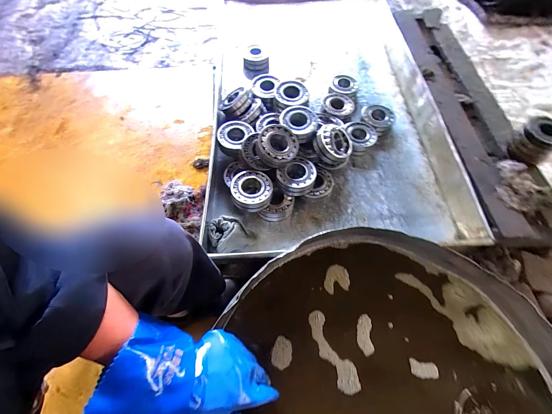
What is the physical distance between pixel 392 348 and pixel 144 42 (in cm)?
178.0

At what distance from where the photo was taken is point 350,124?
83.1 cm

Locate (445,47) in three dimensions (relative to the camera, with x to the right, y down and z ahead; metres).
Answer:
(0.660, -0.625, 0.982)

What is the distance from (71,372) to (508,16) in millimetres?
2118

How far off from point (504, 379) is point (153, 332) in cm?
54.9

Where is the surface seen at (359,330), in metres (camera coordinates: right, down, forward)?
(0.147, 0.218, 0.446)

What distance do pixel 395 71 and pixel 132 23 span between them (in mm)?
1635

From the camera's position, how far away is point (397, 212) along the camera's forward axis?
73.1 cm

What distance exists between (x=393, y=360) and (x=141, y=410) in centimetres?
38.7

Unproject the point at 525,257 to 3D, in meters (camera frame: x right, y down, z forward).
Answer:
(0.733, 0.148, 0.742)

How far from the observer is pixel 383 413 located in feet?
1.35

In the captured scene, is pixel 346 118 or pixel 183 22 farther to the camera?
pixel 183 22

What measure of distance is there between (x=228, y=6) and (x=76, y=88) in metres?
0.96

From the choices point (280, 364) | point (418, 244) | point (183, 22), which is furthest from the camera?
point (183, 22)

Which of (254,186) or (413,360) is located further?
(254,186)

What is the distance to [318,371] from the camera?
46.0 cm

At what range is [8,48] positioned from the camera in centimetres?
127.5

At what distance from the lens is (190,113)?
1.52 m

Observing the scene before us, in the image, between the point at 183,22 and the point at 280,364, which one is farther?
the point at 183,22

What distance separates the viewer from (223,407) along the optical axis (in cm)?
30.3

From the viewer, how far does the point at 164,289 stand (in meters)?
0.35

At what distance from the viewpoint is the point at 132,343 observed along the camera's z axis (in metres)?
0.28

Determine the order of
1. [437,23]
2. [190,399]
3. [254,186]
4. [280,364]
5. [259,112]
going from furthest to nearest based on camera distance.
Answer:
[437,23]
[259,112]
[254,186]
[280,364]
[190,399]
